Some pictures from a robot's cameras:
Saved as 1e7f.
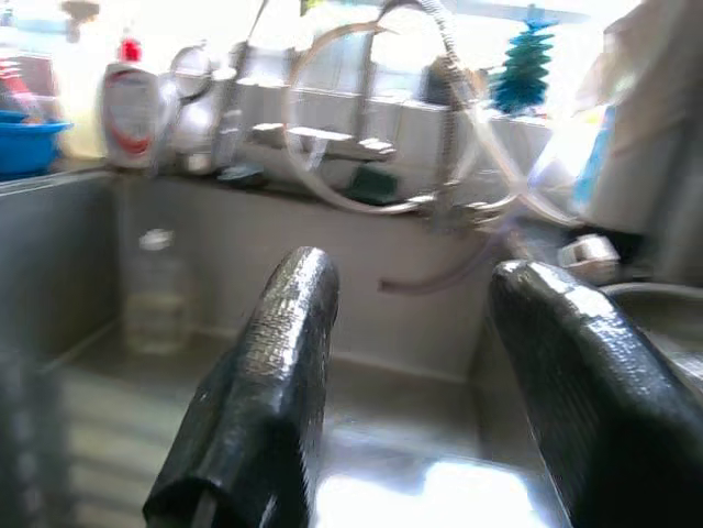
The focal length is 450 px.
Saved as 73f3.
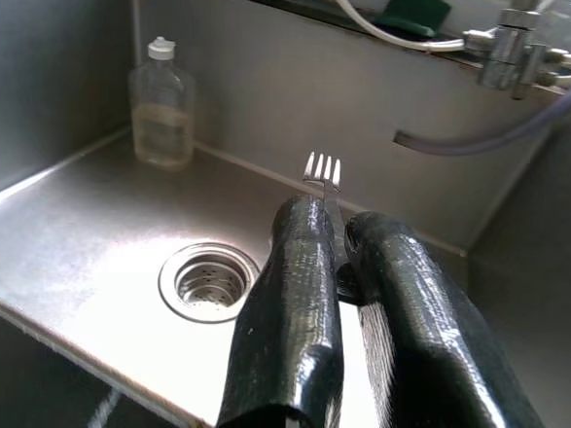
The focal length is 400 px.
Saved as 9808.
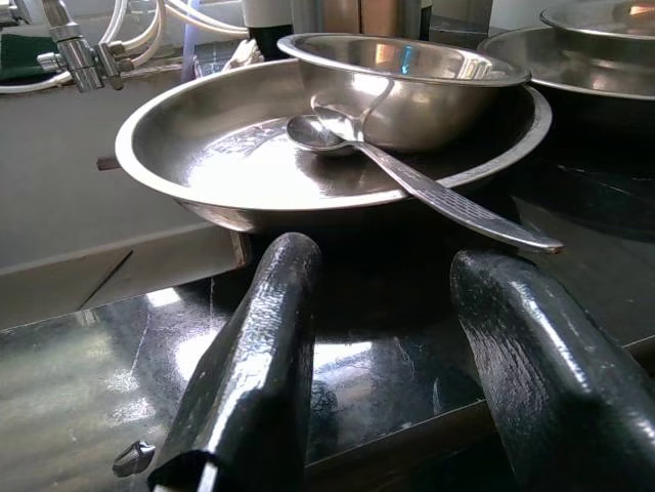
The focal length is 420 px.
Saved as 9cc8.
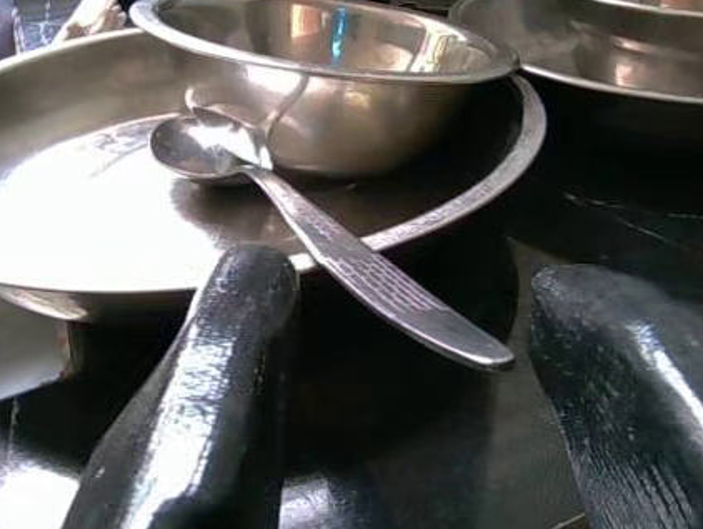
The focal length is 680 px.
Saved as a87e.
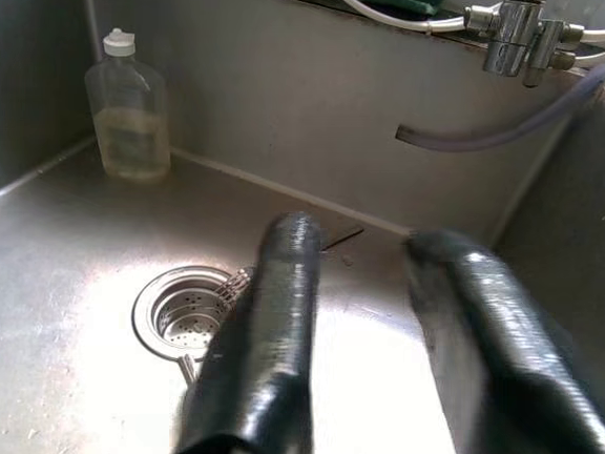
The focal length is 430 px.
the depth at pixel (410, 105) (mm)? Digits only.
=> 413
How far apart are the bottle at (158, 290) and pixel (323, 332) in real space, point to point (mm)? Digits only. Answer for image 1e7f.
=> 547
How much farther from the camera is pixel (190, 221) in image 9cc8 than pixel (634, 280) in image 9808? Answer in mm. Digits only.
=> 68
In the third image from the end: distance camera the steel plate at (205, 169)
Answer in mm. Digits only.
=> 206
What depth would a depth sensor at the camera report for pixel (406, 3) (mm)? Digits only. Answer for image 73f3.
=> 416
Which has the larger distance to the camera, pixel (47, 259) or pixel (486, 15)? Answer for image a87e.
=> pixel (47, 259)
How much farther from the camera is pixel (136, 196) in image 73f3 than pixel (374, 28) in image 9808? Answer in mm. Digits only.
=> 159
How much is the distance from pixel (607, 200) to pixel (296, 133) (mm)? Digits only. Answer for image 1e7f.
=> 361
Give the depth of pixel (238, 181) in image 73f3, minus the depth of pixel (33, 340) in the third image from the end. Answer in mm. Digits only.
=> 414
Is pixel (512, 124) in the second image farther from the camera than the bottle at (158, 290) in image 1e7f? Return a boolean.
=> false
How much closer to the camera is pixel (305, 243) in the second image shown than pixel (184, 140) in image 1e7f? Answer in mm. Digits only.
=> 540
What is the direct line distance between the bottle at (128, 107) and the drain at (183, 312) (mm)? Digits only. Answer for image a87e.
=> 226
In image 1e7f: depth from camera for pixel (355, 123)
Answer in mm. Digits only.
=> 551
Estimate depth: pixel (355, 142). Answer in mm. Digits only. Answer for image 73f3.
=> 485
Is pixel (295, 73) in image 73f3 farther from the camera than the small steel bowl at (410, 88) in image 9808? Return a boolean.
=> true
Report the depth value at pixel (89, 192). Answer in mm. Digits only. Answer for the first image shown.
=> 550
